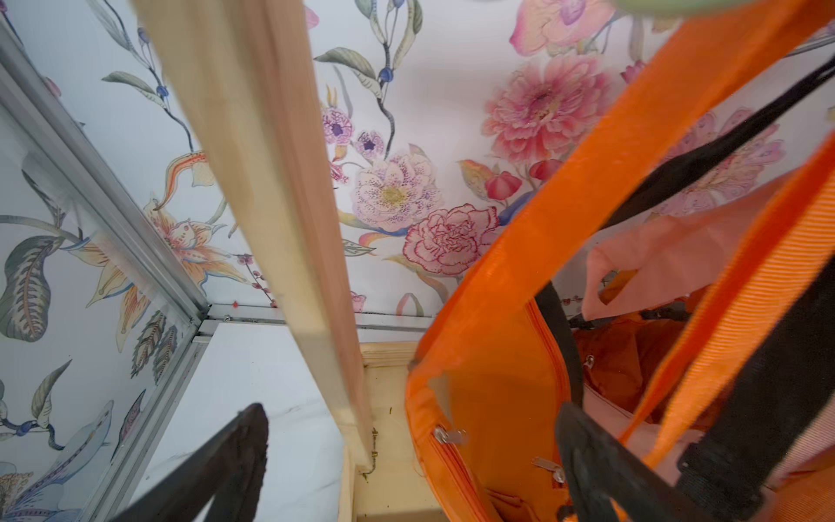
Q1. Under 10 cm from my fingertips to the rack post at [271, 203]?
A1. Yes.

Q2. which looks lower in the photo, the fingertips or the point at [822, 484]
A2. The point at [822, 484].

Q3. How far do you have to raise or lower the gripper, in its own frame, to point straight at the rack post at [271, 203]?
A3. Up: 6.6 cm.

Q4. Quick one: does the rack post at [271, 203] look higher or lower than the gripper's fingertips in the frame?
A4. Higher.

